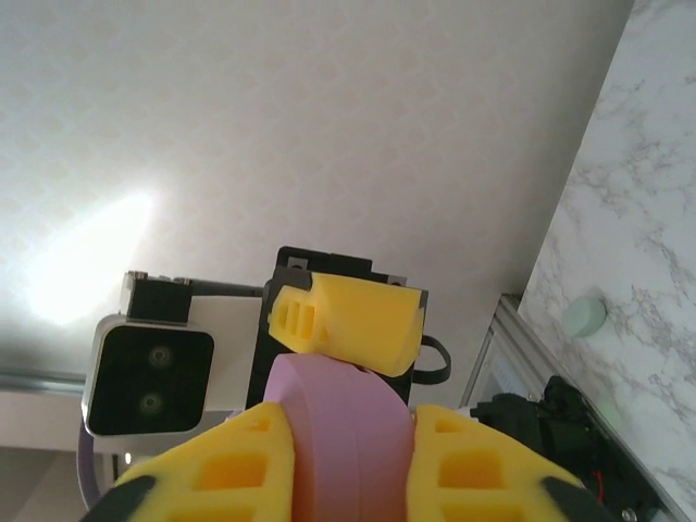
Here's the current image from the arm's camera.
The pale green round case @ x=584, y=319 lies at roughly 52.8 centimeters from the camera.
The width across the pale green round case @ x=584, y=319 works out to 5.9 centimeters.
